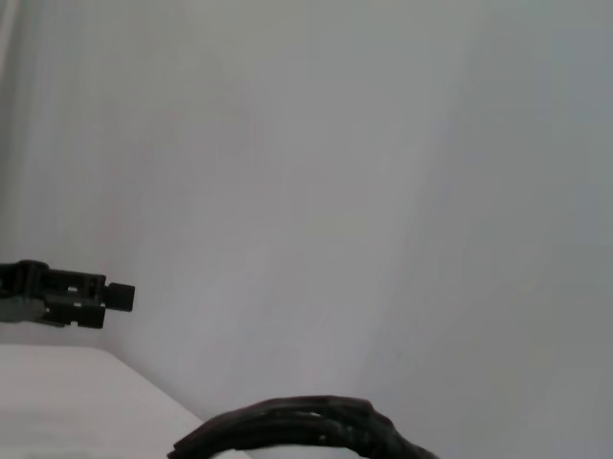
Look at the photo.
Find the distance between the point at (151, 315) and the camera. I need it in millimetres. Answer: Somewhere near 615 millimetres.
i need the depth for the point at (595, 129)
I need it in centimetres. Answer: Around 37.4 centimetres.
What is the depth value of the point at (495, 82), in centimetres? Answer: About 41.3 centimetres.
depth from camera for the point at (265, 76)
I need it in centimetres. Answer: I'd say 54.2 centimetres.
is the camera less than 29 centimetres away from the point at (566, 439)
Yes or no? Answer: No.
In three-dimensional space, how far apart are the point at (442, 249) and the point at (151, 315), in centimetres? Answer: Close to 33.3 centimetres.
